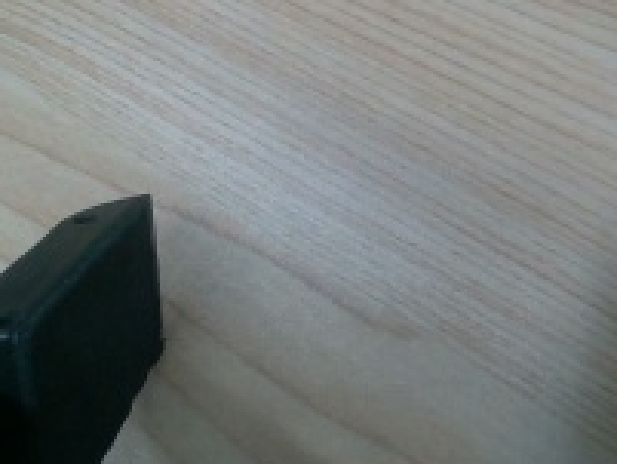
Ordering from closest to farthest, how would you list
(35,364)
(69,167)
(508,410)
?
(35,364), (508,410), (69,167)

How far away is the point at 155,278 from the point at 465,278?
0.157 ft

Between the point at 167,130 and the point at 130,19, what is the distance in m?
0.03

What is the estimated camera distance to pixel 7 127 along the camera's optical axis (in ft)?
0.40

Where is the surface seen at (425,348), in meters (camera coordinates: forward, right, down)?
(0.100, 0.018, 0.018)

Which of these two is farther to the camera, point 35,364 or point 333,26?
point 333,26

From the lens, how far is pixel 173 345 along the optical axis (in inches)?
4.05

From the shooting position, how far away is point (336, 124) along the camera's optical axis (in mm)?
119

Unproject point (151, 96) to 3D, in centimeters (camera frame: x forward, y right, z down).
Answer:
(12.4, -2.9, -2.5)

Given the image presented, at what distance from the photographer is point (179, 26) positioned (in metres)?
0.13

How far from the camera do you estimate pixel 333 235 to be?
0.360ft

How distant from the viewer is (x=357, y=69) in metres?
0.12

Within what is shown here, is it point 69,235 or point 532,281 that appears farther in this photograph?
point 532,281

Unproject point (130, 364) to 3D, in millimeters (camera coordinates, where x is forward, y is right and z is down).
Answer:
(82, -21, 16)

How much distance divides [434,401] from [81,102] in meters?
0.08

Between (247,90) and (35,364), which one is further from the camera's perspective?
(247,90)

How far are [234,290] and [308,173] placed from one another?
0.02 meters

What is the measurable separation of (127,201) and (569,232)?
7.0 centimetres

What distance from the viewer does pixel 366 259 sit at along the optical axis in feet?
0.35

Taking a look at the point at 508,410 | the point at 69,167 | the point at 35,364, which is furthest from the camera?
the point at 69,167

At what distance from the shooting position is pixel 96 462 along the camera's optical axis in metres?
0.07

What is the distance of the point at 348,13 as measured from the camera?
0.13m

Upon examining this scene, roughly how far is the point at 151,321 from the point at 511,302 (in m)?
0.05
